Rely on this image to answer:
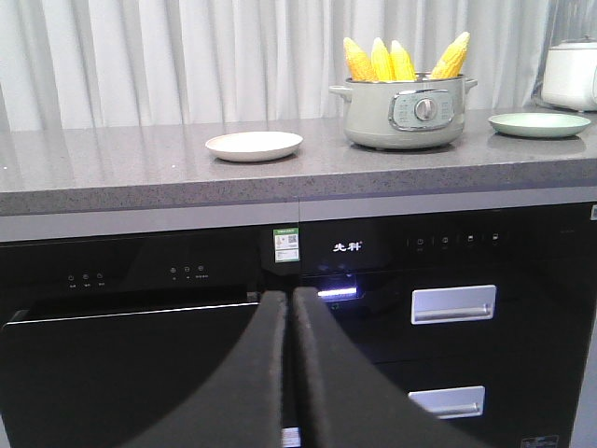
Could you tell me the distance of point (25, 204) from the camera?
2.491ft

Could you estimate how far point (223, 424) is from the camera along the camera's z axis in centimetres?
6.4

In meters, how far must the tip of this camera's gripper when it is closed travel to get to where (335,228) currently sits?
0.712

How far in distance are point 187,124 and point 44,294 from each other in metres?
0.676

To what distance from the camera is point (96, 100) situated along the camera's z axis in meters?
1.354

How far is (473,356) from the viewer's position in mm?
942

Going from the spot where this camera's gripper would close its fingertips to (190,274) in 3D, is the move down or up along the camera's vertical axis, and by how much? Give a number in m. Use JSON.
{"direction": "down", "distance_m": 0.096}

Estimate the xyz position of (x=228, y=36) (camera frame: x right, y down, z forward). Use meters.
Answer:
(-0.169, -0.474, 1.313)

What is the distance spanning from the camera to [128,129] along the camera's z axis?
1311mm

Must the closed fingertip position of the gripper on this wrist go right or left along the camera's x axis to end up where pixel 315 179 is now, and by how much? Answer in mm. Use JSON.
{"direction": "right", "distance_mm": 47}

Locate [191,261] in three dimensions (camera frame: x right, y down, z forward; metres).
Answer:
(-0.171, 0.102, 0.825)

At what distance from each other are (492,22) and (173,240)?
112.2cm

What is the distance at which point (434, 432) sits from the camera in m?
0.060

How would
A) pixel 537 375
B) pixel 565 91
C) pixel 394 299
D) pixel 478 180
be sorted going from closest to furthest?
pixel 478 180, pixel 394 299, pixel 537 375, pixel 565 91

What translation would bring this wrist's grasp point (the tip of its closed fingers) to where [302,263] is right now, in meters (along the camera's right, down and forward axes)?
(0.027, 0.078, 0.725)

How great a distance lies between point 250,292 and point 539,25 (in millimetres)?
1144

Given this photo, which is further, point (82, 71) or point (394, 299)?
point (82, 71)

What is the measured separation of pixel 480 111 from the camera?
4.484 feet

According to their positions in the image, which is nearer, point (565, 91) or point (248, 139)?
point (248, 139)

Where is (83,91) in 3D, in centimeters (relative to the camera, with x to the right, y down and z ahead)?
(-58.0, -32.3, 132.4)

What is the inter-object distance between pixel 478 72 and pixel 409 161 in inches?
28.73

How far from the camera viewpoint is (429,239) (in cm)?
84.9

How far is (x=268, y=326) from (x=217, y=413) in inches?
1.16

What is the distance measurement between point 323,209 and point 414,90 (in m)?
0.275

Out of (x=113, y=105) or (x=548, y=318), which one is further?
(x=113, y=105)

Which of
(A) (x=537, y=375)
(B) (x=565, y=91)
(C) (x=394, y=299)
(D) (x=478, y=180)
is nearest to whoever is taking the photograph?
(D) (x=478, y=180)

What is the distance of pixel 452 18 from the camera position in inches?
52.14
